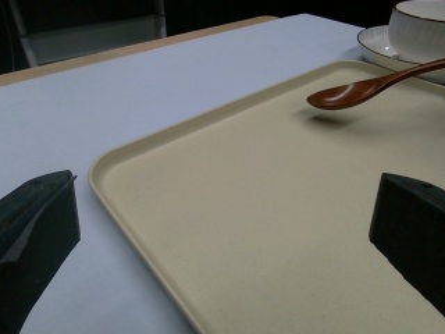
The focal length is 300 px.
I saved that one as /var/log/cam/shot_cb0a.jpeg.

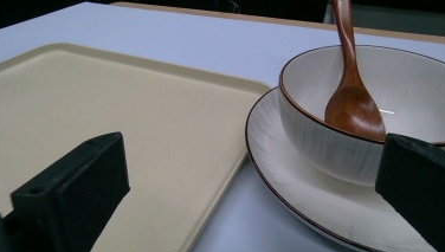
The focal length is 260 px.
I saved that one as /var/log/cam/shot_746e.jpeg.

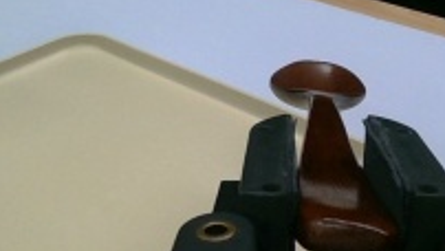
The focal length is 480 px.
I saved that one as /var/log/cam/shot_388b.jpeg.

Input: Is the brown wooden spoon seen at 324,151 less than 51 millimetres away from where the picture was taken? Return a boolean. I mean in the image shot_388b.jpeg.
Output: False
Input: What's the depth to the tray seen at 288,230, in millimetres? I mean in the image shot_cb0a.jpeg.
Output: 204 millimetres
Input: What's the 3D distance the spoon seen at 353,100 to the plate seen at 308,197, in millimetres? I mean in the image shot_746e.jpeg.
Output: 74 millimetres
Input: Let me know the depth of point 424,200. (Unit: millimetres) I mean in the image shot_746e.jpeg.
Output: 71 millimetres
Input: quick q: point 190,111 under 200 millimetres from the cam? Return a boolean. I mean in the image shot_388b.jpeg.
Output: False
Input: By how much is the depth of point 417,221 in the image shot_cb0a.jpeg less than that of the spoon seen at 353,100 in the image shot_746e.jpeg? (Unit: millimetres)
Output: 99 millimetres
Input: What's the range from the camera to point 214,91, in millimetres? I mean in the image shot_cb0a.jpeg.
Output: 362 millimetres
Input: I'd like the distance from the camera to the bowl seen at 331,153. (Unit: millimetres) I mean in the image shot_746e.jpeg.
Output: 131 millimetres
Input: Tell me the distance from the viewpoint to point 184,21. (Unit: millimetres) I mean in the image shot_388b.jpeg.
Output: 509 millimetres
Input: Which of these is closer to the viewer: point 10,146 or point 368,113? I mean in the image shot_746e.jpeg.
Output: Point 368,113
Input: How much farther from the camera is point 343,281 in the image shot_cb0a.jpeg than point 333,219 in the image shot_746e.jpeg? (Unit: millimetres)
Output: 30 millimetres
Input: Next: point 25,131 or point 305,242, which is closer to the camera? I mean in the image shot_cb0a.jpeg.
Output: Point 305,242
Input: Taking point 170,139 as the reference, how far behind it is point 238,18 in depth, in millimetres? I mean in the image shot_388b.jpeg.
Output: 168 millimetres
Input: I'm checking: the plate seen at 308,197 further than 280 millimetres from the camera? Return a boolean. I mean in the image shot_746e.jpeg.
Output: False
